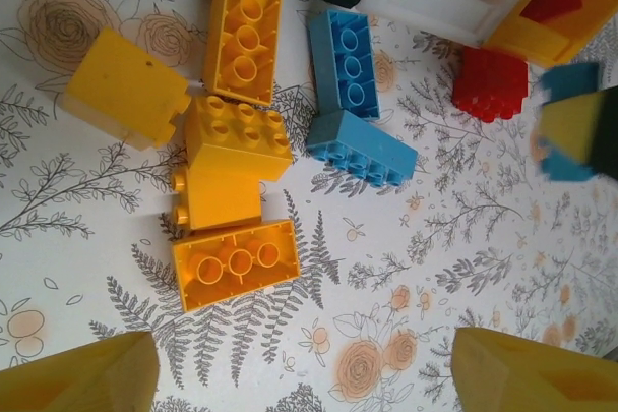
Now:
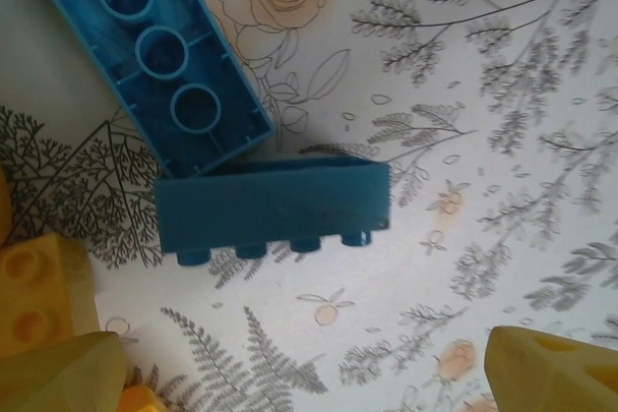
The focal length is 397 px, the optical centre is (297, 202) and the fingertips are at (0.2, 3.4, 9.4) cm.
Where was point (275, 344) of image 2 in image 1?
[325, 240]
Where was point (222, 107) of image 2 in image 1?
[364, 98]
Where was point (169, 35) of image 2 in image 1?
[357, 62]
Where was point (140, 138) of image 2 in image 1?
[308, 100]
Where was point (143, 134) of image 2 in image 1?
[330, 95]
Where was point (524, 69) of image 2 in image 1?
[452, 156]
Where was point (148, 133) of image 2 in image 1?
[340, 93]
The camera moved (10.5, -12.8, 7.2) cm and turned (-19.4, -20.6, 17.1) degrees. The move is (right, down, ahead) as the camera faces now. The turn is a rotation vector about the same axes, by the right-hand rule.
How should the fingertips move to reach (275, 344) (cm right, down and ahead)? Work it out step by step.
Match in image 1: (325, 240)
Lens distortion: small
Corrected for the turn = (325, 240) rotated by (19.4, 20.6, -17.1) degrees = (471, 66)
Disparity in y = 66 - 344 = -278 px
Pixels from centre = 66 - 202 = -136 px
Depth = (focal length × move down - pixels from centre × move ahead) / disparity = (397 × (-12.8) - (-136) × 7.2) / (-278) = (-5081.6 - (-979.2)) / (-278) = -4102.4 / (-278) = 14.8 cm
Right of the camera = (x - centre x) × depth / focal length = (275 - 297) × 14.8 / 397 = -0.8 cm
Down from the camera = (y - centre y) × depth / focal length = (344 - 202) × 14.8 / 397 = 5.3 cm
Offset = (right, down, depth) - fingertips = (-0.8, 5.3, 14.8) - (0.2, 3.4, 9.4) = (-1.0, 1.9, 5.4) cm
Is that point where the fingertips would close? no
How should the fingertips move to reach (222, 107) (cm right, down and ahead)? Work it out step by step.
Match in image 1: (364, 98)
Lens distortion: small
Corrected for the turn = (364, 98) rotated by (19.4, 20.6, -17.1) degrees = (485, -142)
Disparity in x = 485 - 222 = 263 px
Pixels from centre = 485 - 297 = 188 px
Depth = (focal length × move right - pixels from centre × move ahead) / disparity = (397 × 10.5 - 188 × 7.2) / 263 = (4168.5 - 1353.6) / 263 = 2814.9 / 263 = 10.7 cm
Right of the camera = (x - centre x) × depth / focal length = (222 - 297) × 10.7 / 397 = -2.0 cm
Down from the camera = (y - centre y) × depth / focal length = (107 - 202) × 10.7 / 397 = -2.6 cm
Offset = (right, down, depth) - fingertips = (-2.0, -2.6, 10.7) - (0.2, 3.4, 9.4) = (-2.2, -6.0, 1.3) cm
Is that point where the fingertips would close? no
